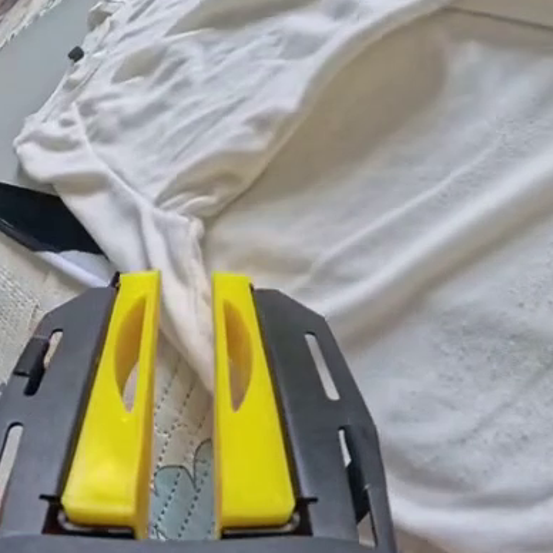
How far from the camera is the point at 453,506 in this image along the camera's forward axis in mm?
151

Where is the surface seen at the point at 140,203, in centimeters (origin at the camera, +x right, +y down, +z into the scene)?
(-10.5, -5.8, 29.5)

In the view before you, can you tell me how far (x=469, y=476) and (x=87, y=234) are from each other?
13.01 inches

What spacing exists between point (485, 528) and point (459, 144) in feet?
0.59

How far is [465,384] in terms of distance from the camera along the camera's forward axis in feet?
0.54

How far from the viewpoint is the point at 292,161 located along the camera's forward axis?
0.24m

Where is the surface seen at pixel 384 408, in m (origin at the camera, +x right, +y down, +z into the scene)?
(0.051, 0.059, 0.178)

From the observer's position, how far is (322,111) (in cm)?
24.6

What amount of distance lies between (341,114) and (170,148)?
0.14 m

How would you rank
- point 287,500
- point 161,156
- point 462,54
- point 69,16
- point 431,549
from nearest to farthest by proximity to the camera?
point 287,500 < point 431,549 < point 462,54 < point 161,156 < point 69,16

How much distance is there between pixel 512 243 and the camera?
0.17m

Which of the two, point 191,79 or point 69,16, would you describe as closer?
point 191,79

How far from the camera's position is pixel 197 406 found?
22.9cm

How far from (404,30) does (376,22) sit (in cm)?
2.1

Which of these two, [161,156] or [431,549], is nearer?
[431,549]

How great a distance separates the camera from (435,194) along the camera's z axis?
19.5 centimetres

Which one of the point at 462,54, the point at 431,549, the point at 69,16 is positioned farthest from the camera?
the point at 69,16

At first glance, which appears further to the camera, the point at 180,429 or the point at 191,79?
the point at 191,79

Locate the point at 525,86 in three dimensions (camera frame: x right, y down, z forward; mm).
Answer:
(143, -101, 189)

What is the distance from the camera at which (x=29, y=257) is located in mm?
381

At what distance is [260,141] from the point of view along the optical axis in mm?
262

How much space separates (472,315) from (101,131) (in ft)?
1.23

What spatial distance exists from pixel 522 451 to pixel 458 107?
0.17m
